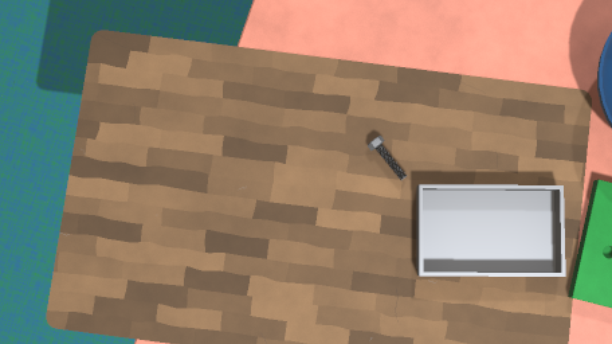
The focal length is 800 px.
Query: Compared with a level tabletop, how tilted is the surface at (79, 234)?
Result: 0 deg
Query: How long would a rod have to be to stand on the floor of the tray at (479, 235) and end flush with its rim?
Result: 2.2 cm
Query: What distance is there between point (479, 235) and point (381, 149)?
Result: 13.4 cm
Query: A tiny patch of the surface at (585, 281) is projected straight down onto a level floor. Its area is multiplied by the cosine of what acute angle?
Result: 0 deg
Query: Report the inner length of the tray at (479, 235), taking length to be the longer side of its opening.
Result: 13.8 cm
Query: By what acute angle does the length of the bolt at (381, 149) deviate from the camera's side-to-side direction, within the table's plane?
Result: 52 deg
